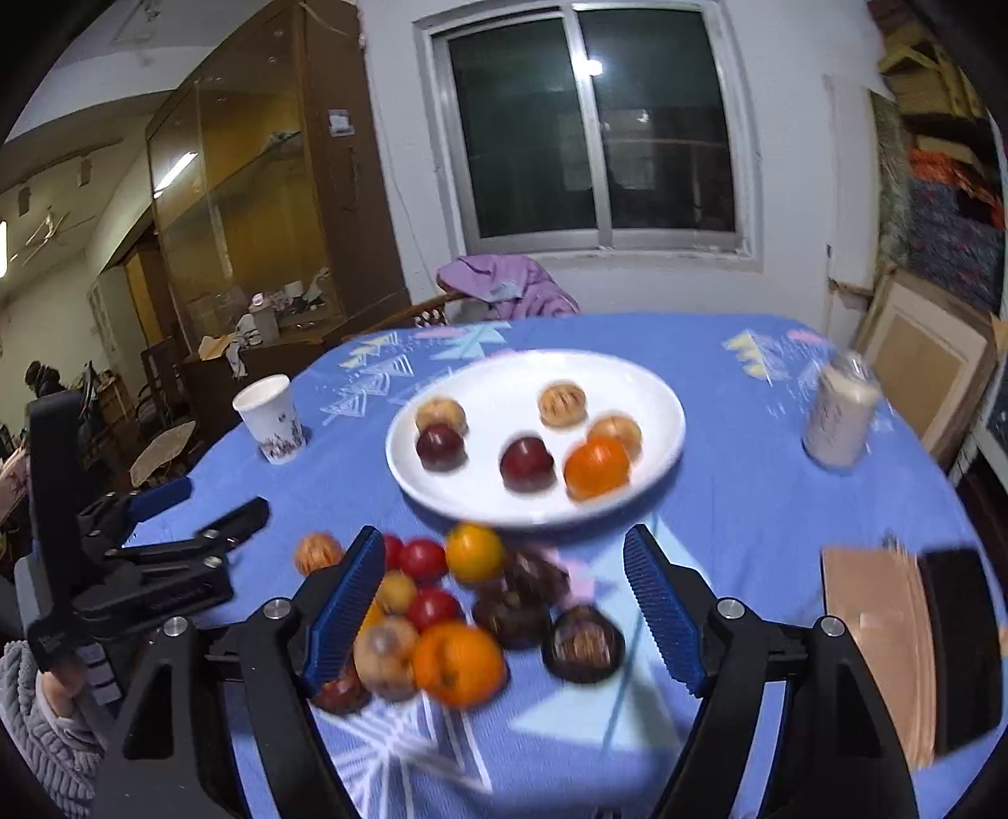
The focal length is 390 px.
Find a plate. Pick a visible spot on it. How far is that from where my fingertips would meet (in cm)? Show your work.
Where the fingertips would meet: pixel (509, 537), depth: about 12.9 cm
Plate: pixel (498, 390), depth: about 41.8 cm
Forward = object depth - fingertip depth = 41.8 - 12.9 = 28.9 cm
Right of the fingertips: about -0.9 cm
Down from the fingertips: about -7.9 cm
Distance = sqrt(forward^2 + right^2 + down^2) = sqrt(28.9^2 + (-0.9)^2 + (-7.9)^2) = 30.0 cm
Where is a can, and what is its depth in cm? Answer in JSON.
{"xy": [827, 416], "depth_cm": 23.8}
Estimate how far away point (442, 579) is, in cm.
24.1
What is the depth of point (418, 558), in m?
0.230
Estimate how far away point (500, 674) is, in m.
0.161
